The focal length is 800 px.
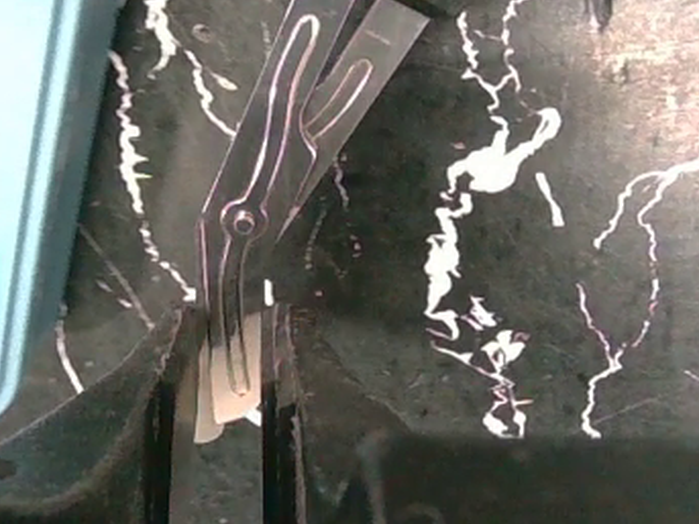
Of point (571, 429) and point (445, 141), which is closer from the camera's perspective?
point (445, 141)

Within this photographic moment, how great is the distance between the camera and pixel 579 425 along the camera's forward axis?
17.4cm

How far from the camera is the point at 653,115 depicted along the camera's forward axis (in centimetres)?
14.2

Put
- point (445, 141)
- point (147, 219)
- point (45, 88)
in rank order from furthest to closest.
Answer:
1. point (147, 219)
2. point (445, 141)
3. point (45, 88)

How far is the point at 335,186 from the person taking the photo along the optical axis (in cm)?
15.9

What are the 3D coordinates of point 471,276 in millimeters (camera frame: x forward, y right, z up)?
(163, 24, -3)

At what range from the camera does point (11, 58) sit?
0.518 ft

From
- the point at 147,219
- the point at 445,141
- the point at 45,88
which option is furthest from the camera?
the point at 147,219

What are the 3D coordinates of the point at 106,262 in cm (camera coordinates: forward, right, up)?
(17.8, -5.5, 0.0)

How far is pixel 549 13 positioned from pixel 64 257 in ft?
0.36

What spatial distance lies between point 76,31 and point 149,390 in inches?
2.48

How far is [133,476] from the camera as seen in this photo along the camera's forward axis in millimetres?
72

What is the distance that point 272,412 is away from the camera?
9.4 cm

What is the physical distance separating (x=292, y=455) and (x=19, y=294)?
0.302ft

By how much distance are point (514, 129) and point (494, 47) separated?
0.61 inches

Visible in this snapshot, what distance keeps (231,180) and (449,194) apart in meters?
0.04

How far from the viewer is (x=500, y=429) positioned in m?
0.18

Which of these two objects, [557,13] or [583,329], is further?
[583,329]

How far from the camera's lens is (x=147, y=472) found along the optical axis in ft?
0.26

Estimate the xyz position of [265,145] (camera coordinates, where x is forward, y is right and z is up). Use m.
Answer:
(0.128, -0.014, 0.019)

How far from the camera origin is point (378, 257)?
0.17m

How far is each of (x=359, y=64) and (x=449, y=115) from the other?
0.03 meters
